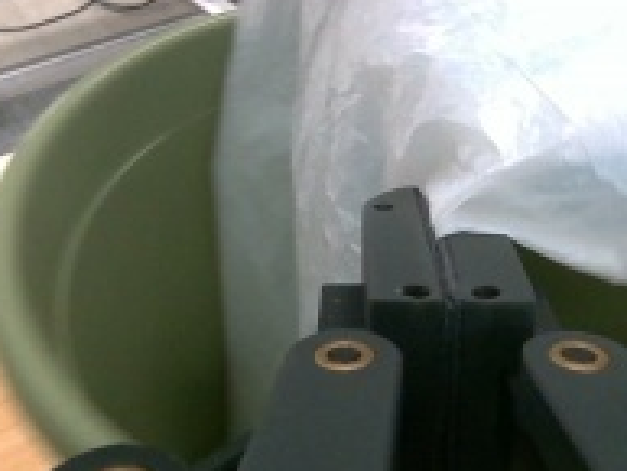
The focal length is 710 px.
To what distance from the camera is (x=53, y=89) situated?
1.746 metres

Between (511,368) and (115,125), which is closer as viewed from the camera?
(511,368)

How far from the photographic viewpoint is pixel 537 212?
115 millimetres

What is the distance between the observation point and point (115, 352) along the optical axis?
223mm

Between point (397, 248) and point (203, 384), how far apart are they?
200 millimetres

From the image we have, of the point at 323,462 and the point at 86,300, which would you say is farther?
the point at 86,300

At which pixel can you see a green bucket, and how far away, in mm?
[99, 254], 222 mm

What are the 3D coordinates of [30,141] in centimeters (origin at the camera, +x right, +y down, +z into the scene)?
(-7.5, -2.5, 19.9)

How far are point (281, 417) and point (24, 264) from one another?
12.3cm

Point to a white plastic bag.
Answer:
(602, 92)

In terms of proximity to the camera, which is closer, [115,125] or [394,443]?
[394,443]

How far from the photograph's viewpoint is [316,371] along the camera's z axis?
0.074m

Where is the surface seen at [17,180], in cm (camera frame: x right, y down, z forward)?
(-7.5, -1.4, 18.8)

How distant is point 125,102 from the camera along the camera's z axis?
229 mm

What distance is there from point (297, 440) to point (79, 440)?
83mm

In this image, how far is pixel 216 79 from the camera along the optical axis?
257 millimetres

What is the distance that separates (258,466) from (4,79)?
6.132 ft

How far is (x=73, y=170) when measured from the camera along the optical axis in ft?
0.691

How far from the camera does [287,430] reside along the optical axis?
65 millimetres
